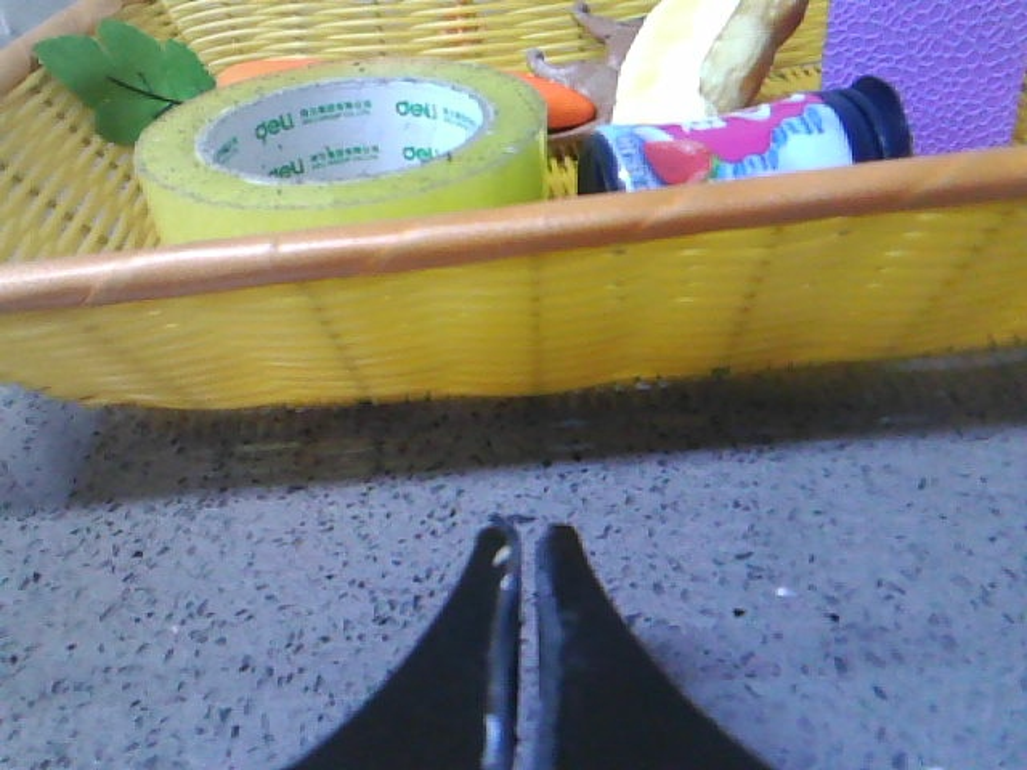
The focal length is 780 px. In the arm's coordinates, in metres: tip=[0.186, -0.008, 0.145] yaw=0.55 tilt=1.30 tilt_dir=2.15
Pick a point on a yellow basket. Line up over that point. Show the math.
Yellow basket: at (480, 321)
Going straight down, the gripper lands at: (552, 757)
Error right in the image ≈ -0.007 m
Error up in the image ≈ 0.064 m
Image right, in the arm's axes = (cos(yaw), sin(yaw)) = (cos(0.55), sin(0.55)) = (0.853, 0.523)
Image up, in the arm's axes = (-sin(yaw), cos(yaw)) = (-0.523, 0.853)
Move = error right × image right + error up × image up = -0.007 × (0.853, 0.523) + 0.064 × (-0.523, 0.853) = (-0.039, 0.051) m
New position = tip + move = (0.186, -0.008) + (-0.039, 0.051) = (0.147, 0.043) m
Length of the move = √((-0.039)² + 0.051²) = 0.064 m
Already lined up (within 0.02 m)? 0.064 ≥ 0.02, so no
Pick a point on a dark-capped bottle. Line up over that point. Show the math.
Dark-capped bottle: at (738, 138)
Going straight down, the gripper lands at: (552, 757)
Error right in the image ≈ 0.060 m
Error up in the image ≈ 0.121 m
Image right, in the arm's axes = (cos(yaw), sin(yaw)) = (cos(0.55), sin(0.55)) = (0.853, 0.523)
Image up, in the arm's axes = (-sin(yaw), cos(yaw)) = (-0.523, 0.853)
Move = error right × image right + error up × image up = 0.060 × (0.853, 0.523) + 0.121 × (-0.523, 0.853) = (-0.012, 0.135) m
New position = tip + move = (0.186, -0.008) + (-0.012, 0.135) = (0.174, 0.127) m
Length of the move = √((-0.012)² + 0.135²) = 0.136 m
Already lined up (within 0.02 m)? 0.136 ≥ 0.02, so no
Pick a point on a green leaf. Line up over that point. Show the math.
Green leaf: at (122, 72)
Going straight down, the gripper lands at: (552, 757)
Error right in the image ≈ -0.141 m
Error up in the image ≈ 0.226 m
Image right, in the arm's axes = (cos(yaw), sin(yaw)) = (cos(0.55), sin(0.55)) = (0.853, 0.523)
Image up, in the arm's axes = (-sin(yaw), cos(yaw)) = (-0.523, 0.853)
Move = error right × image right + error up × image up = -0.141 × (0.853, 0.523) + 0.226 × (-0.523, 0.853) = (-0.238, 0.119) m
New position = tip + move = (0.186, -0.008) + (-0.238, 0.119) = (-0.052, 0.111) m
Length of the move = √((-0.238)² + 0.119²) = 0.266 m
Already lined up (within 0.02 m)? 0.266 ≥ 0.02, so no
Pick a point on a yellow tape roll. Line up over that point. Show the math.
Yellow tape roll: at (347, 138)
Going straight down, the gripper lands at: (552, 757)
Error right in the image ≈ -0.054 m
Error up in the image ≈ 0.180 m
Image right, in the arm's axes = (cos(yaw), sin(yaw)) = (cos(0.55), sin(0.55)) = (0.853, 0.523)
Image up, in the arm's axes = (-sin(yaw), cos(yaw)) = (-0.523, 0.853)
Move = error right × image right + error up × image up = -0.054 × (0.853, 0.523) + 0.180 × (-0.523, 0.853) = (-0.140, 0.125) m
New position = tip + move = (0.186, -0.008) + (-0.140, 0.125) = (0.046, 0.117) m
Length of the move = √((-0.140)² + 0.125²) = 0.188 m
Already lined up (within 0.02 m)? 0.188 ≥ 0.02, so no
